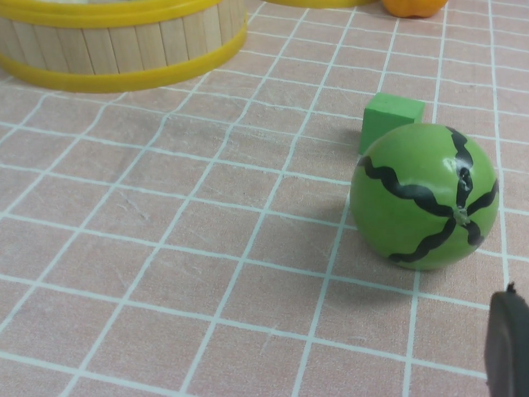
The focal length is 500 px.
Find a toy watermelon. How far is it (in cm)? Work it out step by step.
Position in the image: (424, 193)
Opposite edges: (361, 159), (487, 233)
Span in the image = √((487 - 361)² + (233 - 159)²) = 146 px
Actual span ≈ 7.2 cm
Depth = focal length · actual span / span in the image = 500 · 7.2 / 146 = 24.7 cm
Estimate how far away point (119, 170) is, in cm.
33.8
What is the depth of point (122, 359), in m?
0.237
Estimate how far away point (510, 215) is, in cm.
31.3
